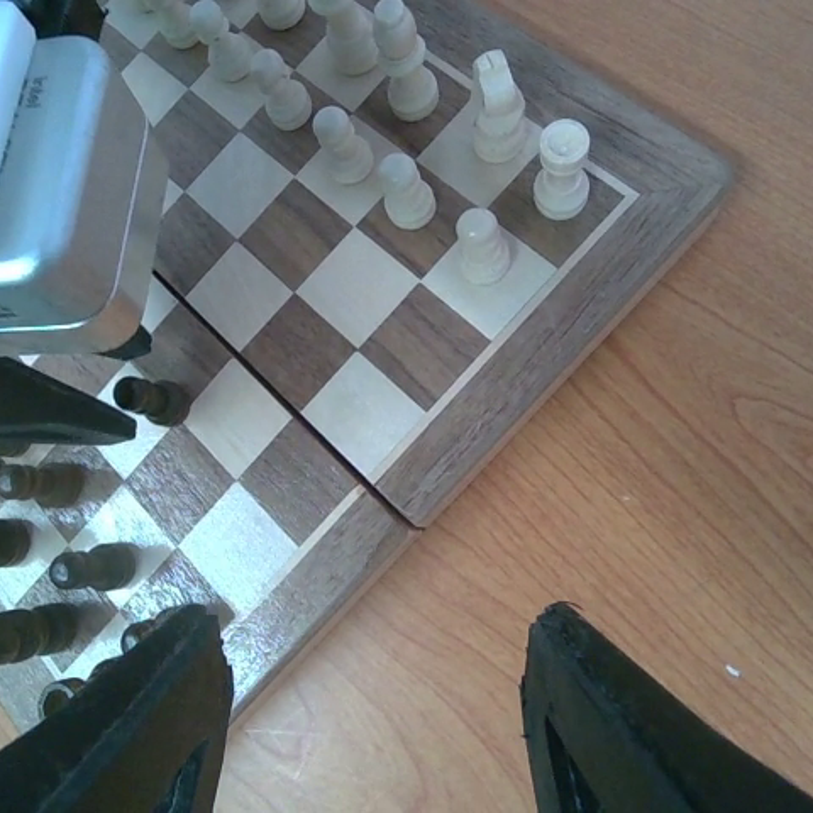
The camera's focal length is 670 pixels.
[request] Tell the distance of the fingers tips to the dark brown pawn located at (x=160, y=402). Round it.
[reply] 14 cm.
